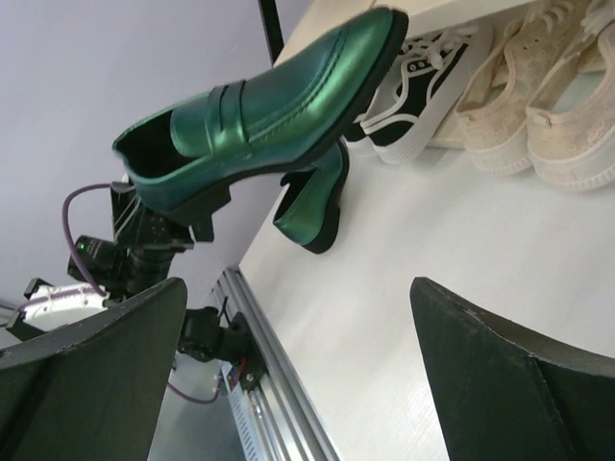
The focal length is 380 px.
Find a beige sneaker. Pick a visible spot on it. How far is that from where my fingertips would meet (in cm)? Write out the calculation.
Where the fingertips would meet: at (298, 284), depth: about 14.9 cm
Beige sneaker: at (571, 109), depth: about 29.8 cm
Forward = object depth - fingertip depth = 29.8 - 14.9 = 14.9 cm
Right of the fingertips: about 21.5 cm
Down from the fingertips: about -11.9 cm
Total distance = sqrt(forward^2 + right^2 + down^2) = sqrt(14.9^2 + 21.5^2 + (-11.9)^2) = 28.7 cm
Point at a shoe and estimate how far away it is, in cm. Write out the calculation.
Location: (306, 216)
Edge pixels: (287, 190), (339, 199)
Apparent span = sqrt((339 - 287)^2 + (199 - 190)^2) = 53 px
True span: about 10.0 cm
Distance from the camera = focal length * true span / apparent span = 380 * 10.0 / 53 = 71.7 cm
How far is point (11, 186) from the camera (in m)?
0.77
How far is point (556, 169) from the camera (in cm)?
33.2
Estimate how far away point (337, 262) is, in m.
0.64
